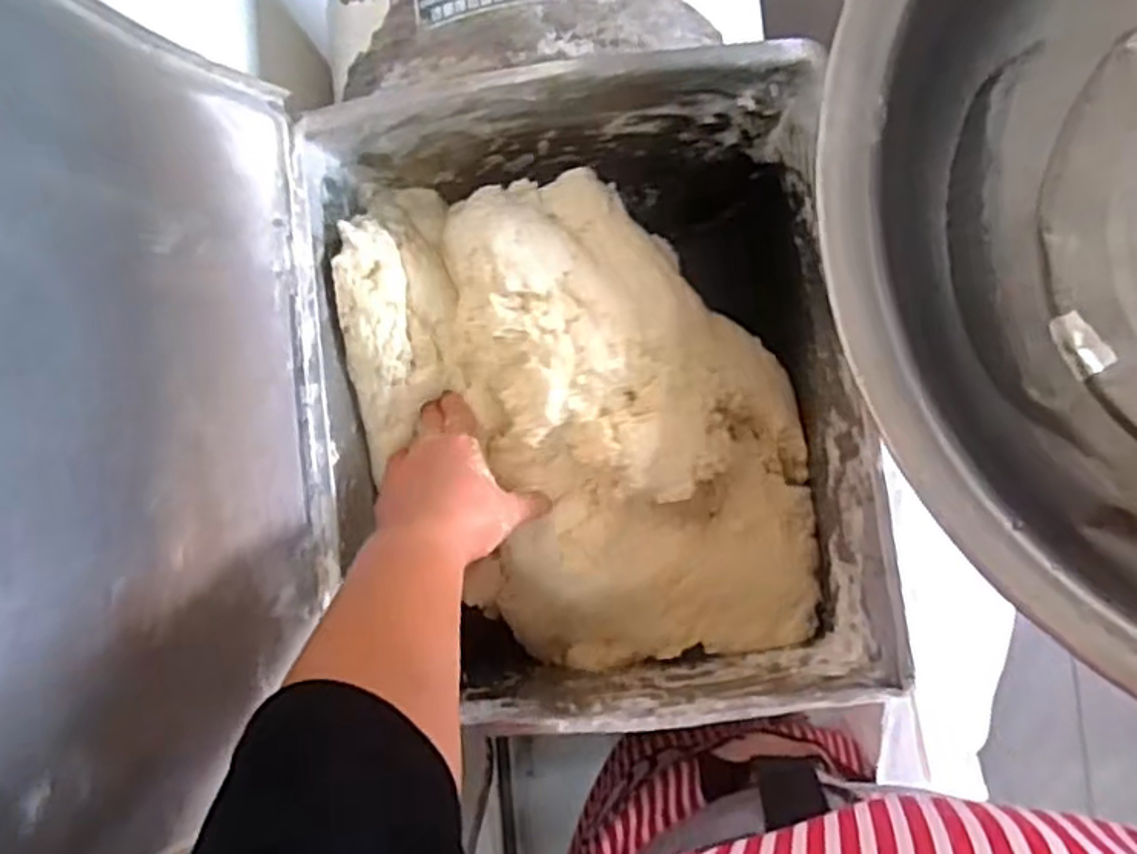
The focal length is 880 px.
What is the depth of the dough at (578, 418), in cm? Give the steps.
Edges: (578, 166), (575, 670)
Real size ≈ 34.5 cm
Apparent size = √((578 - 575)² + (670 - 166)²) = 504 px
Depth = focal length × real size / apparent size = 880 × 34.5 / 504 = 60.2 cm
